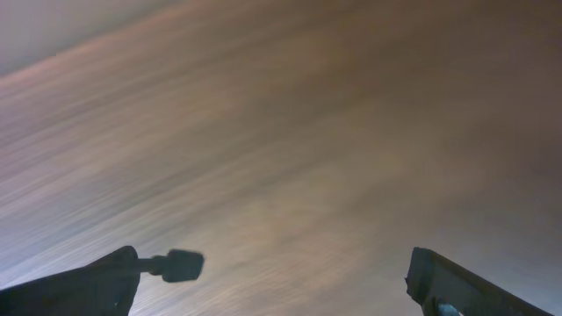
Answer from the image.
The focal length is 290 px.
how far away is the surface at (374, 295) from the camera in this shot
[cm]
24.7 centimetres
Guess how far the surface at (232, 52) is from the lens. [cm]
35.0 centimetres
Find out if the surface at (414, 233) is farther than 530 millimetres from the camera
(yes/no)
no
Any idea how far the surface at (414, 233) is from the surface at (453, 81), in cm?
18.2 centimetres
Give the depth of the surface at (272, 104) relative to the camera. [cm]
32.1 centimetres
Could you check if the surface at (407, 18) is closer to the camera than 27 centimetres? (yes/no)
no
